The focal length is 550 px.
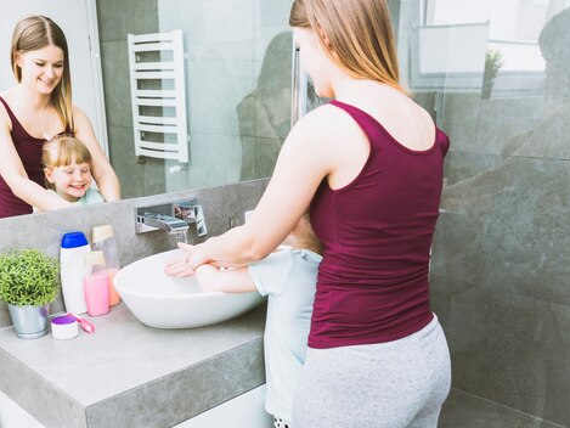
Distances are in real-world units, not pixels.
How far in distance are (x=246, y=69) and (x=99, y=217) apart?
797 mm

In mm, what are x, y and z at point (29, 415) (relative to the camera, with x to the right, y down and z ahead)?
(-567, 449, 1272)

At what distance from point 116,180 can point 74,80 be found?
0.29 m

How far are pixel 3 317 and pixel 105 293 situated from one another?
0.24m

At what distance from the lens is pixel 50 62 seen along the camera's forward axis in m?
1.42

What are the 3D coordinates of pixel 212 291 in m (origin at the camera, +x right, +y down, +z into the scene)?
(-0.17, 0.18, 1.34)

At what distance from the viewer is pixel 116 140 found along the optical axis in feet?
5.19

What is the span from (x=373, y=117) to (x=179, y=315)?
0.66 meters

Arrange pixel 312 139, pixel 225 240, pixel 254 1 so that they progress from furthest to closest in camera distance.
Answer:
1. pixel 254 1
2. pixel 225 240
3. pixel 312 139

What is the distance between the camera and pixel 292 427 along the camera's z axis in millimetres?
1248

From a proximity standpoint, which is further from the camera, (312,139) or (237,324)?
(237,324)

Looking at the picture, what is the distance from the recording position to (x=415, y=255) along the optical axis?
1142 millimetres

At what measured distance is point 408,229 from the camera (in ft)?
3.62

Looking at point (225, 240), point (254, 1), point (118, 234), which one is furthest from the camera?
point (254, 1)

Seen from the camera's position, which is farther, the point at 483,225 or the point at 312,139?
the point at 483,225

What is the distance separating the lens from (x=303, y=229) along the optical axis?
130 cm

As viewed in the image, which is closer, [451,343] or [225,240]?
[225,240]

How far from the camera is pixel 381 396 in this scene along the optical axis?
1.12 meters

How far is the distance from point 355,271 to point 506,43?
139cm

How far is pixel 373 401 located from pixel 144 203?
0.91 m

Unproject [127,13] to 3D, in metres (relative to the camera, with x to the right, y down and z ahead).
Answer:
(-0.43, -0.55, 1.55)

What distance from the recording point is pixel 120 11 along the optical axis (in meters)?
1.53

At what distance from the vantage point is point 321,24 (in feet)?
3.62
